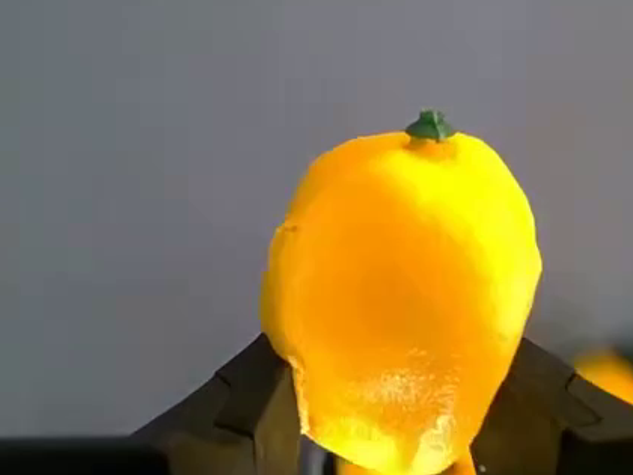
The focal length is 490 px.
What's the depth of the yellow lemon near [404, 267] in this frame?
7.3 centimetres
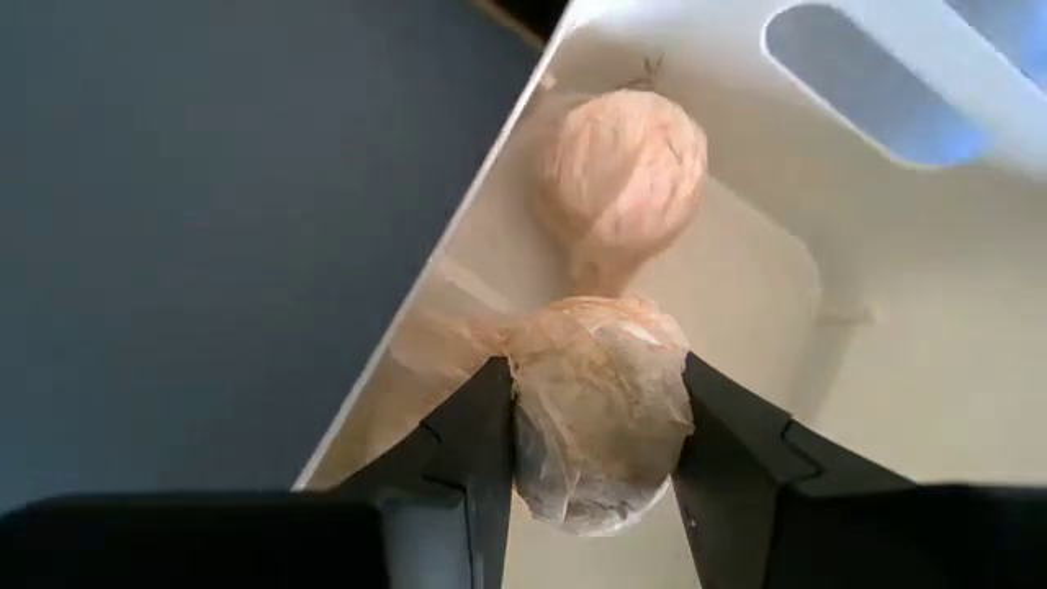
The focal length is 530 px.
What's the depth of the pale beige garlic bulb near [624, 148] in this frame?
12.8 centimetres
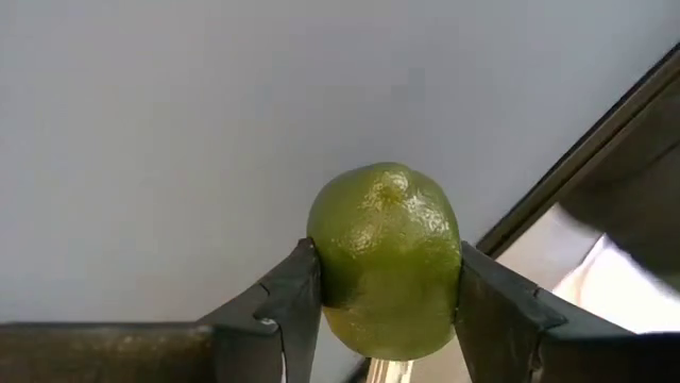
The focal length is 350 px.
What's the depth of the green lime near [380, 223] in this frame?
8.6 centimetres
